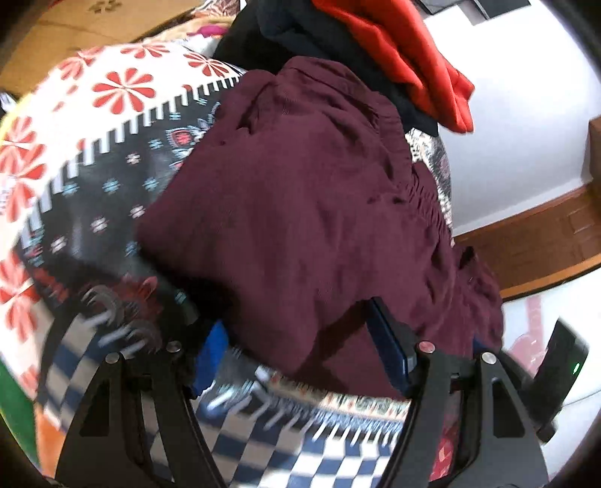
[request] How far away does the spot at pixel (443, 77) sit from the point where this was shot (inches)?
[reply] About 5.5 in.
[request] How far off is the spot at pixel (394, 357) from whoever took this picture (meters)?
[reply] About 0.074 m.
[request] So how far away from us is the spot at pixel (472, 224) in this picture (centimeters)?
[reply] About 185.5 cm.
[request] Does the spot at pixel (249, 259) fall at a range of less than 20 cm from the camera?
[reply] Yes.
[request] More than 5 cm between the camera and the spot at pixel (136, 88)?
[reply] Yes.
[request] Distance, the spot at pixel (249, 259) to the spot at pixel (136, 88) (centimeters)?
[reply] About 12.1 cm.
